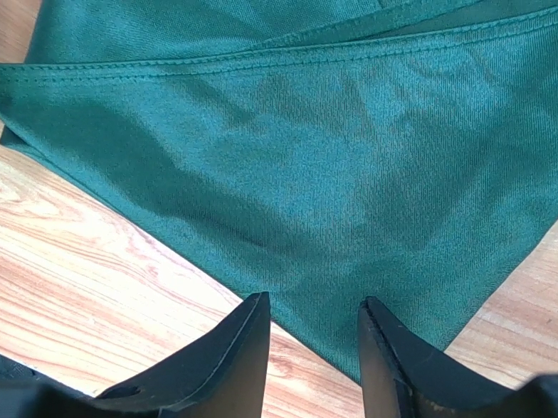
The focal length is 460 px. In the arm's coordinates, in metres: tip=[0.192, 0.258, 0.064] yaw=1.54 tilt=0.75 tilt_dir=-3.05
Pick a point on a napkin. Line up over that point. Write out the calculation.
Napkin: at (324, 160)
Where the gripper would land: (326, 279)
Offset right in the picture ≈ -0.001 m
Offset up in the picture ≈ 0.050 m
Picture right, in the arm's axes = (cos(yaw), sin(yaw)) = (cos(1.54), sin(1.54)) = (0.031, 1.000)
Picture up, in the arm's axes = (-sin(yaw), cos(yaw)) = (-1.000, 0.031)
Move = offset right · picture right + offset up · picture up = -0.001 · (0.031, 1.000) + 0.050 · (-1.000, 0.031) = (-0.050, 0.001) m
New position = tip + move = (0.192, 0.258) + (-0.050, 0.001) = (0.142, 0.259) m
Length of the move = √((-0.050)² + 0.001²) = 0.050 m
Lined up before the move (within 0.02 m)? 0.050 ≥ 0.02, so no
